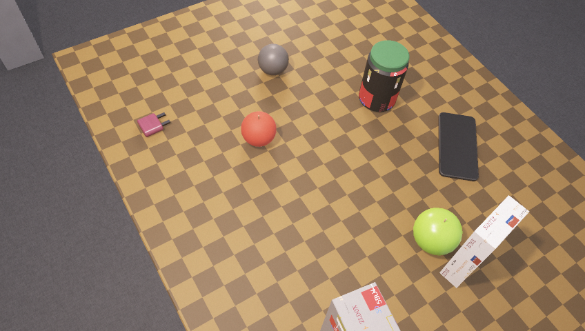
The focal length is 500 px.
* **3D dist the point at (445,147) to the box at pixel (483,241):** 318 mm
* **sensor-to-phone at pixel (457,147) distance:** 1006 mm
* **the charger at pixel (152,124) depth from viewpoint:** 987 mm
